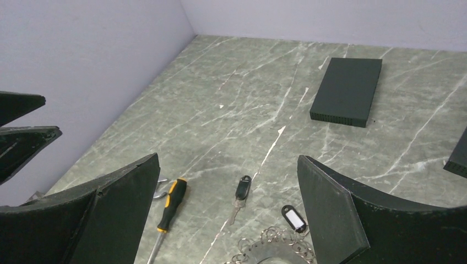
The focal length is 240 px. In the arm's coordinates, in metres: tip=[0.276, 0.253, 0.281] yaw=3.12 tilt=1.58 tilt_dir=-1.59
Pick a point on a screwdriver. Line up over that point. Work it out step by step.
Screwdriver: at (175, 195)
Spot straight below the gripper: (301, 258)
Offset right in the image ≈ -0.210 m
Offset up in the image ≈ 0.117 m
Image right, in the arm's axes = (cos(yaw), sin(yaw)) = (cos(3.12), sin(3.12)) = (-1.000, 0.022)
Image up, in the arm's axes = (-sin(yaw), cos(yaw)) = (-0.022, -1.000)
Move = offset right × image right + offset up × image up = -0.210 × (-1.000, 0.022) + 0.117 × (-0.022, -1.000) = (0.207, -0.122) m
Goal = tip + move = (0.276, 0.253) + (0.207, -0.122) = (0.483, 0.131) m
Length of the move = √(0.207² + (-0.122)²) = 0.240 m
Lined up already (within 0.02 m)? 0.240 ≥ 0.02, so no
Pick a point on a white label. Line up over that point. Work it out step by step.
White label: at (291, 214)
Spot straight below the gripper: (301, 258)
Offset right in the image ≈ -0.004 m
Offset up in the image ≈ 0.062 m
Image right, in the arm's axes = (cos(yaw), sin(yaw)) = (cos(3.12), sin(3.12)) = (-1.000, 0.022)
Image up, in the arm's axes = (-sin(yaw), cos(yaw)) = (-0.022, -1.000)
Move = offset right × image right + offset up × image up = -0.004 × (-1.000, 0.022) + 0.062 × (-0.022, -1.000) = (0.003, -0.062) m
Goal = tip + move = (0.276, 0.253) + (0.003, -0.062) = (0.279, 0.191) m
Length of the move = √(0.003² + (-0.062)²) = 0.062 m
Lined up already (within 0.02 m)? 0.062 ≥ 0.02, so no
